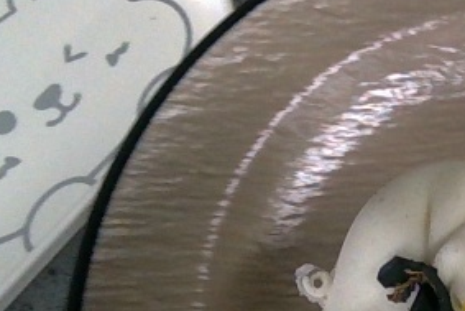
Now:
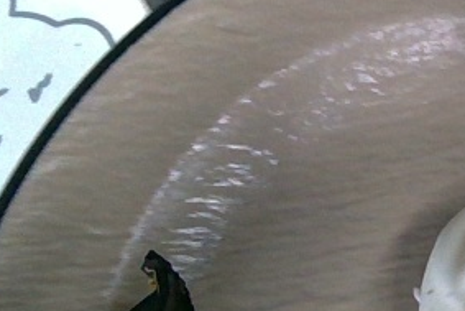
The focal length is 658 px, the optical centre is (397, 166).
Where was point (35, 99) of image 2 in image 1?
[112, 63]
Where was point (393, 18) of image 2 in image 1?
[460, 14]
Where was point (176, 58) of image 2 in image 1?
[281, 32]
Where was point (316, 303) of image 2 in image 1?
hidden
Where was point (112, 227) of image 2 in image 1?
[222, 168]
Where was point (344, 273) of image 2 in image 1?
hidden
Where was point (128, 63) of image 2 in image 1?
[242, 32]
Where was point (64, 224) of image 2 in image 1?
[185, 162]
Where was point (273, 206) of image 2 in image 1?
[353, 161]
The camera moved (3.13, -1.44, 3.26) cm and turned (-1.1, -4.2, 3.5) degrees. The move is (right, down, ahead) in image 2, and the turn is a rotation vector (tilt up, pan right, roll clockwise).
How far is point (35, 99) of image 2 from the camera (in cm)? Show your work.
Same point in image 1: (112, 63)
Lens distortion: small
With the camera's turn undone = (112, 63) rotated by (1.1, 4.2, -3.5) degrees = (161, 69)
Parallax in x = 161 - 35 = 126 px
Pixels from centre = 161 - 397 = -236 px
Depth = (focal length * move right - pixels from centre * move ahead) / parallax = (658 * 3.13 - (-236) * 3.26) / 126 = (2059.54 - (-769.36)) / 126 = 2828.9 / 126 = 22.5 cm
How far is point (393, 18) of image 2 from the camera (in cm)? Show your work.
Same point in image 1: (460, 14)
Lens distortion: small
With the camera's turn undone = (460, 14) rotated by (1.1, 4.2, -3.5) degrees = (500, -6)
Parallax in x = 500 - 393 = 107 px
Pixels from centre = 500 - 397 = 103 px
Depth = (focal length * move right - pixels from centre * move ahead) / parallax = (658 * 3.13 - 103 * 3.26) / 107 = (2059.54 - 335.78) / 107 = 1723.76 / 107 = 16.1 cm
